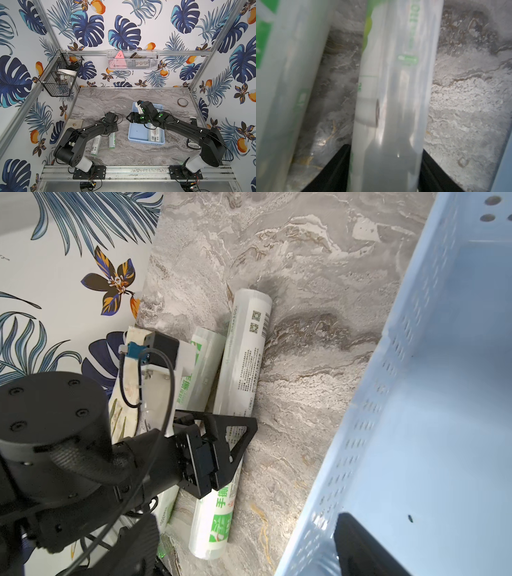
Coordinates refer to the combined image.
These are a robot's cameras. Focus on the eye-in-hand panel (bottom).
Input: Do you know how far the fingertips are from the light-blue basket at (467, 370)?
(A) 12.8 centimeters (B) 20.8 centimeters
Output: B
